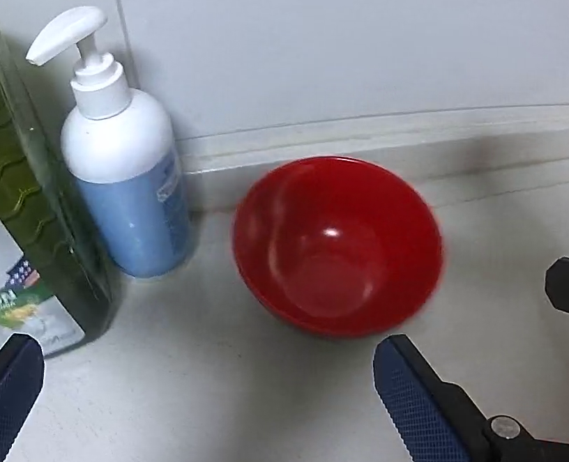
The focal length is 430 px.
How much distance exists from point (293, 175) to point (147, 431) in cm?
18.0

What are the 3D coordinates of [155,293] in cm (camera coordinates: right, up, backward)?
(-8.6, -4.3, -27.9)

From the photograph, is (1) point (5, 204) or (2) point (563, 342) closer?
(1) point (5, 204)

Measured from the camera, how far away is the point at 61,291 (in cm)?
19.6

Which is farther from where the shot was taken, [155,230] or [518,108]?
[518,108]

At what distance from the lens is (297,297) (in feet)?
0.893

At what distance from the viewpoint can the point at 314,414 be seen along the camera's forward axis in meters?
0.238

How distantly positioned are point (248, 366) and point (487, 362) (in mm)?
162

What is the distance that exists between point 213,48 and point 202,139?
7.1 cm

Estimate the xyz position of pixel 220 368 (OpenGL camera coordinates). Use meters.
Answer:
(-0.037, -0.085, -0.252)

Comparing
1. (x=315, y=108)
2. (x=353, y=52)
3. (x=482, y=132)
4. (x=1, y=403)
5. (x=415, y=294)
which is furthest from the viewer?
(x=482, y=132)

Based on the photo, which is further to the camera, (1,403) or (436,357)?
(436,357)

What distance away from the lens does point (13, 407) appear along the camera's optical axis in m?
0.079

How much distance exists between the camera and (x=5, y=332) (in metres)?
0.190

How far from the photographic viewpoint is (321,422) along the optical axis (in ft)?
0.772

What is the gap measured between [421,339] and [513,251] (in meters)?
0.120

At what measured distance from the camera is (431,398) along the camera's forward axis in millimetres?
85

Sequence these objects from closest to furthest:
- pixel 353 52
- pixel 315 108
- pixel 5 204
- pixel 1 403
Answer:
pixel 1 403, pixel 5 204, pixel 353 52, pixel 315 108

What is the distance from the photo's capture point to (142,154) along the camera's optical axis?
0.194 metres

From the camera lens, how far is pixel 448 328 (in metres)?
0.275

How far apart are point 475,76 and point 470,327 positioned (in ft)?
0.611

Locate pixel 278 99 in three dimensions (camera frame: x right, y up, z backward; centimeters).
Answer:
(-0.2, 8.7, -27.5)

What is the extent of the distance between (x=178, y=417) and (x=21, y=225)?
145 millimetres
